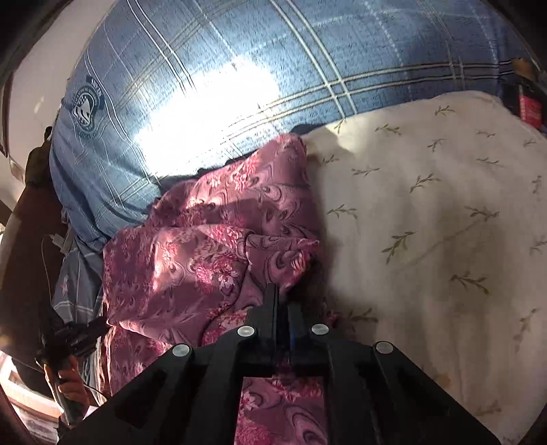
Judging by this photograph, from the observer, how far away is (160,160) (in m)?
0.286

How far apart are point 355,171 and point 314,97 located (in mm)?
99

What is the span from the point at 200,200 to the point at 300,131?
14.9 cm

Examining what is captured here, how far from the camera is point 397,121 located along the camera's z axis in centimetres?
15.4

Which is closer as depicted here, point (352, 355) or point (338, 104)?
point (352, 355)

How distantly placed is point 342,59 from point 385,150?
0.104 m

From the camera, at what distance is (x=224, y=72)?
18.2 centimetres

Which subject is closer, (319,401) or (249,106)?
(319,401)

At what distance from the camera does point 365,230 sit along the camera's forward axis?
124 millimetres

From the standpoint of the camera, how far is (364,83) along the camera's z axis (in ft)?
0.516

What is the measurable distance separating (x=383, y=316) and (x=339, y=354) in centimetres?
4.5

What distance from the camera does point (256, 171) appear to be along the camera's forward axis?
0.205 metres

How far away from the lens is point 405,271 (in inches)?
3.81

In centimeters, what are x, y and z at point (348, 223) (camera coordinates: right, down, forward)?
(5.0, -0.5, 13.4)

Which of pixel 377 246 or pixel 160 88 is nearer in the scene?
pixel 377 246

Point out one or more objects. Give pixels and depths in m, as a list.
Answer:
- pink floral garment [205,246]: 0.190 m

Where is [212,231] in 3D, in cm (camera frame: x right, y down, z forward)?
(-5.9, 0.1, 19.3)

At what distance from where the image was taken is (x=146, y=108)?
0.230 metres
